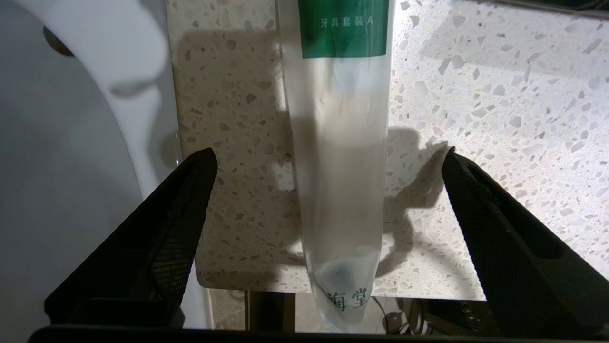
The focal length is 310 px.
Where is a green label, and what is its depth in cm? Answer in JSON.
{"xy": [343, 24], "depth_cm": 9.2}
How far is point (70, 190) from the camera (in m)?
0.906
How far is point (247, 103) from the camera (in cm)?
11.6
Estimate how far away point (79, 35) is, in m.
0.312
